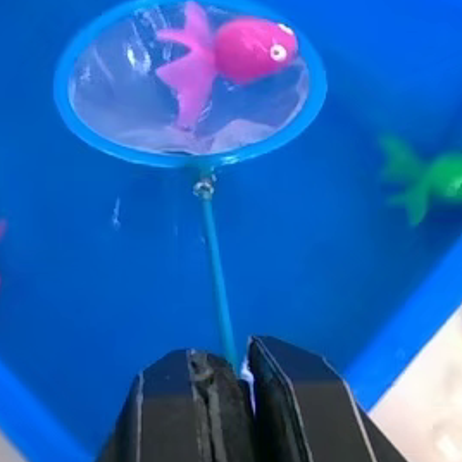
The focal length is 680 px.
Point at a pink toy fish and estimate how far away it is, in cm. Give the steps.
Position in the image: (228, 47)
Edge pixels: (186, 2), (239, 83)
Size in pixels = √((239 − 186)² + (83 − 2)²) = 97 px
Actual size ≈ 2.8 cm
Depth = focal length × actual size ÷ size in pixels = 680 × 2.8 ÷ 97 = 19.6 cm
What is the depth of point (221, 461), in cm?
6.6
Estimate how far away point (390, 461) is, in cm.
6.5
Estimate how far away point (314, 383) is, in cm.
7.2
